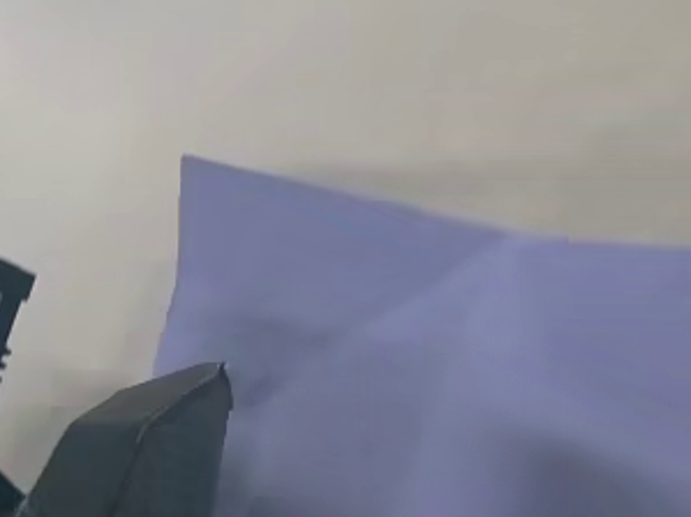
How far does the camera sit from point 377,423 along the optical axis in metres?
0.14

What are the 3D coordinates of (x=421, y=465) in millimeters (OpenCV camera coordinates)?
(11, 30, 131)

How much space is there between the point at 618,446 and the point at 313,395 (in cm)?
6.0

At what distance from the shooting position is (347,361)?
15.0 cm

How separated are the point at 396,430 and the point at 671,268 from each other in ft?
0.16

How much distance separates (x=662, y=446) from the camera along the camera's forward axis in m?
0.10

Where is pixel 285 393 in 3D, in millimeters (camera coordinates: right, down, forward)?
(-10, 23, 155)

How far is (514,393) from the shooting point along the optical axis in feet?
0.40

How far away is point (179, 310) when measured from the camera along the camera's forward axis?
0.18 meters

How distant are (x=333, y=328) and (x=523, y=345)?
0.04 meters

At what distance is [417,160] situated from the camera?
0.616 feet

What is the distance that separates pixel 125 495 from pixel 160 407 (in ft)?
0.05

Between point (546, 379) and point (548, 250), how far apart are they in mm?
21

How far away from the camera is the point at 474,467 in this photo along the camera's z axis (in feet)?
0.40

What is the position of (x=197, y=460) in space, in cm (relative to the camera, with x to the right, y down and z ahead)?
(-1.5, 2.0, 9.1)

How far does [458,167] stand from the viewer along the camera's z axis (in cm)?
17.7

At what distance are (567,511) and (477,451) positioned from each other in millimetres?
19

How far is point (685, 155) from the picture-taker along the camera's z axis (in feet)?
0.44
